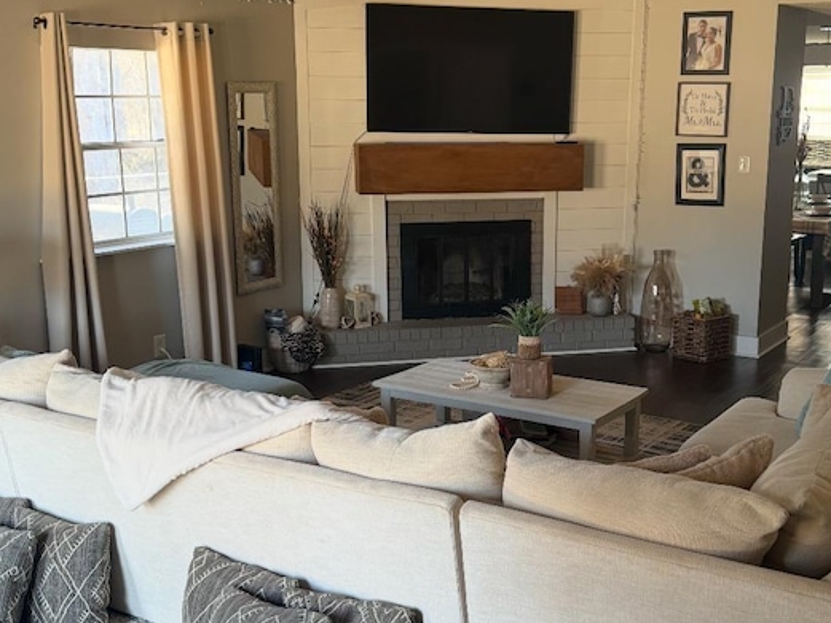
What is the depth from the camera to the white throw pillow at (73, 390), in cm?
327.0
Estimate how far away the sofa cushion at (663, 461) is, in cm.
292.4
